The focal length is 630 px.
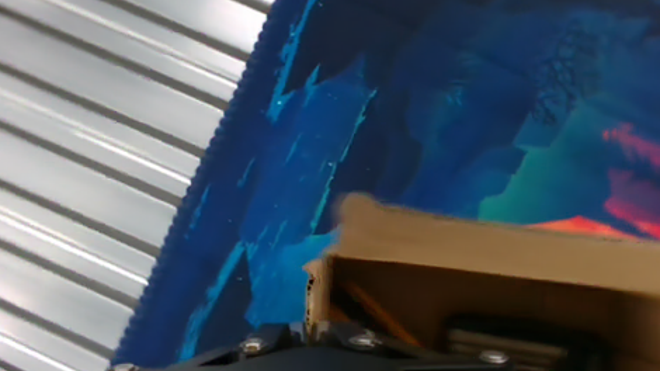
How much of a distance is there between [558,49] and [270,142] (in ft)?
0.73

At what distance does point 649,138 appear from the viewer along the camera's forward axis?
469 millimetres

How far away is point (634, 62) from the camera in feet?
1.55

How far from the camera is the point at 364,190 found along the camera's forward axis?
465 mm

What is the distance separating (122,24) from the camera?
0.47 metres

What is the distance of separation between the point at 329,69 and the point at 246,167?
9.6 cm

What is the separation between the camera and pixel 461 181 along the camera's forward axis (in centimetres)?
46.7

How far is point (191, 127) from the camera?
0.47 m

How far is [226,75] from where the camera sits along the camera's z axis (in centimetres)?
46.9

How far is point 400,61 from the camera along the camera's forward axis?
470 mm

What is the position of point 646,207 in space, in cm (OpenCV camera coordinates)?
(22.9, 1.6, 46.7)

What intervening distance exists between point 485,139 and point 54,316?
1.114ft

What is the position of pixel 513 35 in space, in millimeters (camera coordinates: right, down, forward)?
(135, -111, 472)

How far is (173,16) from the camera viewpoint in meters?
0.47

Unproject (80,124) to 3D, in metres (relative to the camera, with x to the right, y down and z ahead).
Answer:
(-0.185, -0.045, 0.466)

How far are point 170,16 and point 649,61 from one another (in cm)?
35.6

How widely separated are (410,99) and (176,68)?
0.578 feet

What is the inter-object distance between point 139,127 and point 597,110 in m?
0.34
